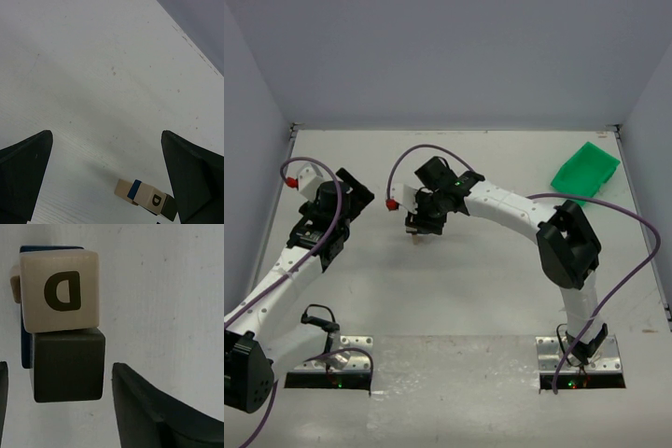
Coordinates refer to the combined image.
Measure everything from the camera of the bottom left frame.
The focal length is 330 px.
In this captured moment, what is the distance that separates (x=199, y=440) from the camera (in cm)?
5.7

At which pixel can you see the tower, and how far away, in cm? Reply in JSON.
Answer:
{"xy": [60, 317], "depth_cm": 13.2}

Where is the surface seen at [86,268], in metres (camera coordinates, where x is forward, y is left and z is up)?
(0.132, 0.010, 0.027)

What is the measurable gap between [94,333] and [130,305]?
112 millimetres

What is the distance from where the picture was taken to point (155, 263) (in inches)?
9.46

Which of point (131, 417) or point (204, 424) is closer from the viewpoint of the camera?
point (204, 424)

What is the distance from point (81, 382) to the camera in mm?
136

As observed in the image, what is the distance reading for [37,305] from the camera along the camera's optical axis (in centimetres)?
12.9

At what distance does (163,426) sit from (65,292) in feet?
0.234

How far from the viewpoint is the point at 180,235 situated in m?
0.240

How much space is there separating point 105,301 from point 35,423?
0.346 ft

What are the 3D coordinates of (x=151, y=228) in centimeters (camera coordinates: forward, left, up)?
(23.2, -2.7, 7.5)

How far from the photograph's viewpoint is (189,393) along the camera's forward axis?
0.279 m

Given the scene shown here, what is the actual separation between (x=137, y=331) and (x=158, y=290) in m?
0.034

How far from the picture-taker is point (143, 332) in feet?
0.828

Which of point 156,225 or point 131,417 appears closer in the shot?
point 131,417

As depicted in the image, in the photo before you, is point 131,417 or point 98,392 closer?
point 131,417

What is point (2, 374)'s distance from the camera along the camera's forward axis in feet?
0.416
